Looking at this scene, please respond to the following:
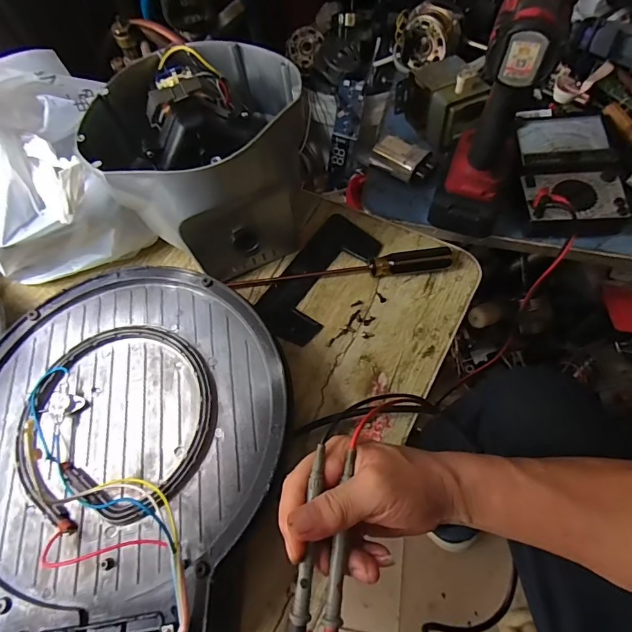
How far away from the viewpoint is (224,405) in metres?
0.375

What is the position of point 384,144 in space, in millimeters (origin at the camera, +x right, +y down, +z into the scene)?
(91, -228, 561)

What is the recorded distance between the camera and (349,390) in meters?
0.440

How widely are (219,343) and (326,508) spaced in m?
0.192

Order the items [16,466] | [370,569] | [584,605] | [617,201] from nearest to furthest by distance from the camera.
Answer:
1. [370,569]
2. [584,605]
3. [16,466]
4. [617,201]

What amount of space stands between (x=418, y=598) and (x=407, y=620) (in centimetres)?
4.0

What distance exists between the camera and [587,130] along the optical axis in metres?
0.538

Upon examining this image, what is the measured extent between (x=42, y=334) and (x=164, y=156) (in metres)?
0.217

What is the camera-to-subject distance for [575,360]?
2.610 ft

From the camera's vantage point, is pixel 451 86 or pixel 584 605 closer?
pixel 584 605

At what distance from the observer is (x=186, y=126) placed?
374 mm

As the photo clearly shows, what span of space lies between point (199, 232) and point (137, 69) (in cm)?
22.0

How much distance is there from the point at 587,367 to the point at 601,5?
0.585m

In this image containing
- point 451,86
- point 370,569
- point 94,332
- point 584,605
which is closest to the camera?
point 370,569

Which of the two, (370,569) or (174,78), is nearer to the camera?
(370,569)

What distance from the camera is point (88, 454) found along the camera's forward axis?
370 mm

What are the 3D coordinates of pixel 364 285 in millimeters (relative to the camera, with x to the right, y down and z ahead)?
(57, -36, 494)

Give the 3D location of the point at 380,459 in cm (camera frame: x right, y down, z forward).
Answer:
(4.5, 10.0, 29.3)

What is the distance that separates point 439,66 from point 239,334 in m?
0.460

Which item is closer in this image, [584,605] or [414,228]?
[584,605]

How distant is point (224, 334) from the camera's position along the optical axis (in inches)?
16.04

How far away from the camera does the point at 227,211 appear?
1.414 feet

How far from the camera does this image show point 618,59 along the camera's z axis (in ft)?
1.811
